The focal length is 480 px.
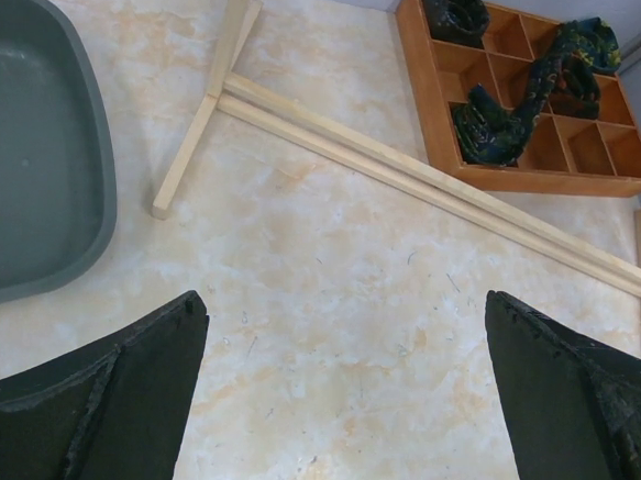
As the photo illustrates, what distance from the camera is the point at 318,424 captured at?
0.40 m

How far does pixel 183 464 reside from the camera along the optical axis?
0.36m

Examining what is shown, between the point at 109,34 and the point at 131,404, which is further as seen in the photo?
the point at 109,34

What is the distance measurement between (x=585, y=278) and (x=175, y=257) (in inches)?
19.24

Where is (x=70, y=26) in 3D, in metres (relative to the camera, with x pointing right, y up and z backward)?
(-0.198, 0.169, -0.385)

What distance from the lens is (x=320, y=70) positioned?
0.55m

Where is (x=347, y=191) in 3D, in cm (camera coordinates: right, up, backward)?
(2.9, 5.1, -49.9)

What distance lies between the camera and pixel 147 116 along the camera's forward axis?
0.45 metres

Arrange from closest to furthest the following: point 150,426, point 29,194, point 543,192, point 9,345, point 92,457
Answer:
1. point 92,457
2. point 150,426
3. point 9,345
4. point 29,194
5. point 543,192

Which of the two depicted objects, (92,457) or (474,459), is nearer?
(92,457)

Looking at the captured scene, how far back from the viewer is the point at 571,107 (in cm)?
59.6

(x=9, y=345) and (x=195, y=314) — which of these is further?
(x=9, y=345)

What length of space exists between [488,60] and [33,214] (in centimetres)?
52.4

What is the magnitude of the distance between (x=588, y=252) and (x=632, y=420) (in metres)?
0.54

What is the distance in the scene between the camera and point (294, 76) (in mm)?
530

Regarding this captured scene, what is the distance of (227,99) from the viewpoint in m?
0.47

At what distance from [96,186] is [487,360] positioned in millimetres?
403

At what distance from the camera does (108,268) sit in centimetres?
39.0

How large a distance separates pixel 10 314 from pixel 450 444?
383 millimetres

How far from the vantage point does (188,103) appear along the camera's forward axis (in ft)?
1.54

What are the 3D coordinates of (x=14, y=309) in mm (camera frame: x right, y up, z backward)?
(-224, -51, -358)

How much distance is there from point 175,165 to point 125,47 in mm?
146

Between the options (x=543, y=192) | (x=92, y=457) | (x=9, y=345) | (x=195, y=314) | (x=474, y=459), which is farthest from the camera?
(x=543, y=192)
